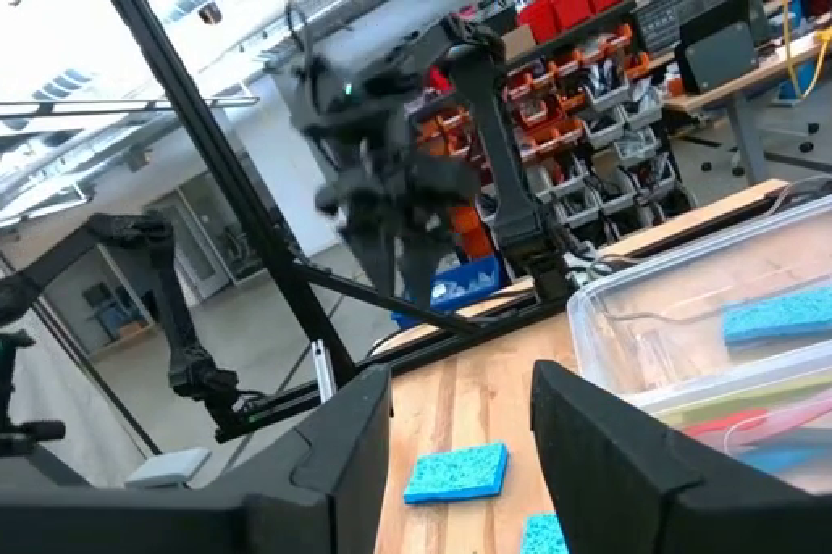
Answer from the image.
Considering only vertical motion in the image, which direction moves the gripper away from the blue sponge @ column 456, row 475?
up

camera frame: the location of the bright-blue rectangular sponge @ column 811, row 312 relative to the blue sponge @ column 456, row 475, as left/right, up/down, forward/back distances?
right: 10.7 inches / up: 6.6 inches / back: 4.5 inches

